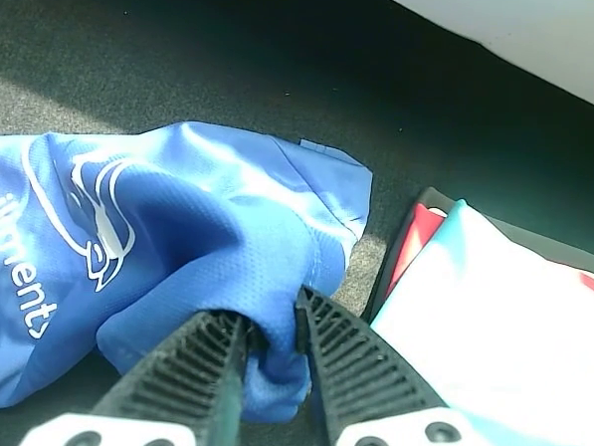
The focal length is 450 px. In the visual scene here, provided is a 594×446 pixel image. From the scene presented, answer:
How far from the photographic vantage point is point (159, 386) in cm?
9.1

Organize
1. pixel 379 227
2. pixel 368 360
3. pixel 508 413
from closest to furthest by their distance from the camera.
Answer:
pixel 368 360, pixel 508 413, pixel 379 227

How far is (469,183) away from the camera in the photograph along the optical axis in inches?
13.56

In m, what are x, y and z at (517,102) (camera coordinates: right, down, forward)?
(0.180, -0.099, 0.364)

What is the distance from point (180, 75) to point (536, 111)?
283mm

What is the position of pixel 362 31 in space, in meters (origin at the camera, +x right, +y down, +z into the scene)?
(0.051, -0.148, 0.347)

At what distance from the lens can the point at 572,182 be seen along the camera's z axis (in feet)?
1.185

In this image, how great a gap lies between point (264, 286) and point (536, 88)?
345mm

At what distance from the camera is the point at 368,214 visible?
1.068 feet

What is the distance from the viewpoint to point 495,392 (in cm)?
24.6

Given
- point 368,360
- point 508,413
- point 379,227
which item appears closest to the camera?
point 368,360

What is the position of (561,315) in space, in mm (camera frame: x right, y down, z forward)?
(157, 55, 264)

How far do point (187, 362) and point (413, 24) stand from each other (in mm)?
340

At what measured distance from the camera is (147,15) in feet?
1.036

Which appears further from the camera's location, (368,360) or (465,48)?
(465,48)

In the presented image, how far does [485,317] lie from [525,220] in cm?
12.8

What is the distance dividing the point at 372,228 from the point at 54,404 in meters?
0.223

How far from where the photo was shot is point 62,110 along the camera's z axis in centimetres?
29.6

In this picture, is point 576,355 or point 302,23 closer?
point 576,355

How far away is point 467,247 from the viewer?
0.874 feet

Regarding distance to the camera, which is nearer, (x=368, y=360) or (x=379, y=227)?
(x=368, y=360)

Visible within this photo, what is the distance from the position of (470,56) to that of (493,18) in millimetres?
34

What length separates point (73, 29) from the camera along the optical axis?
0.305 metres
